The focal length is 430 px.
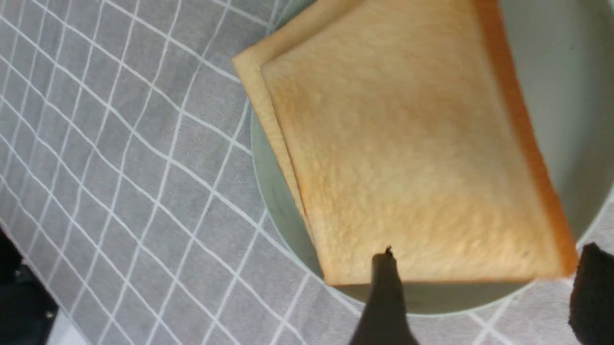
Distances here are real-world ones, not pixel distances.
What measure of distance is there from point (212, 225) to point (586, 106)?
0.241 m

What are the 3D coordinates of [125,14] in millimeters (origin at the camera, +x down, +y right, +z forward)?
(-141, -161, 370)

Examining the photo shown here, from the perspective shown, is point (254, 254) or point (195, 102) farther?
point (195, 102)

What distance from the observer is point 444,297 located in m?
0.198

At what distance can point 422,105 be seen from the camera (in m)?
0.172

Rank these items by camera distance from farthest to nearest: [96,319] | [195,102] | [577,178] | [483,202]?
[96,319]
[195,102]
[577,178]
[483,202]

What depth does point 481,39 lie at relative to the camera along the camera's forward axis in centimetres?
15.9

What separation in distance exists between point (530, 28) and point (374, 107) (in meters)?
0.082

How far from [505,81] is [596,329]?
9.2 cm

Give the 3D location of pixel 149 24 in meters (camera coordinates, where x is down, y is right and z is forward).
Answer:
(-0.126, -0.134, 0.351)

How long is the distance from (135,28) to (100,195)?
15.1 centimetres

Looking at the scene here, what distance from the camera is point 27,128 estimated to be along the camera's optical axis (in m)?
0.475

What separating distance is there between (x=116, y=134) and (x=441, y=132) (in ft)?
1.010

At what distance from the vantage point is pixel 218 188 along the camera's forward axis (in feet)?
1.032

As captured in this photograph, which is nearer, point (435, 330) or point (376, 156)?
point (376, 156)

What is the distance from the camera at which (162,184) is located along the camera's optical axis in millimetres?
347

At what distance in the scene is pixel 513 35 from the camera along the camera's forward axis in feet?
0.659

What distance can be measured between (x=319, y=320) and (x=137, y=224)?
0.611 feet

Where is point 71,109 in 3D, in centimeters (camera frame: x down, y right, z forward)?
(-6.9, -23.6, 42.3)

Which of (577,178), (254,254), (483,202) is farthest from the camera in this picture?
(254,254)

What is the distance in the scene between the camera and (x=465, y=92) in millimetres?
163

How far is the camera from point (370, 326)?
8.5 centimetres
